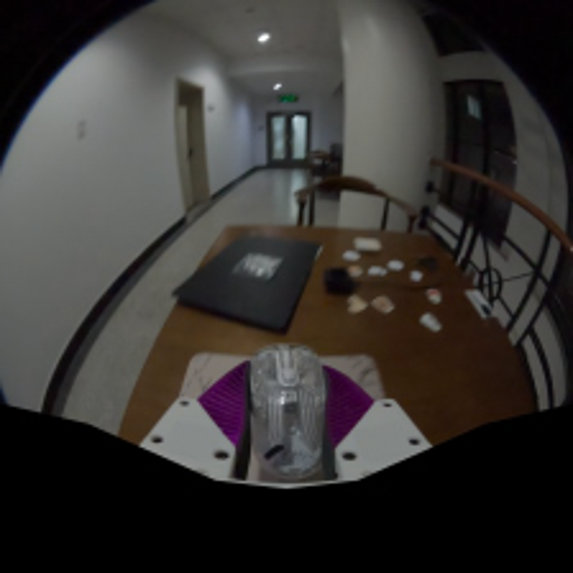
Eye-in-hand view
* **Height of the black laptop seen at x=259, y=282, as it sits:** 1.6 centimeters
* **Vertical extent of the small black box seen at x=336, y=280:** 3.3 centimeters
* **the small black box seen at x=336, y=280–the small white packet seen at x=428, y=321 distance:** 19.8 centimeters
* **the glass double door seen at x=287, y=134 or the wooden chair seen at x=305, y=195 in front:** the wooden chair
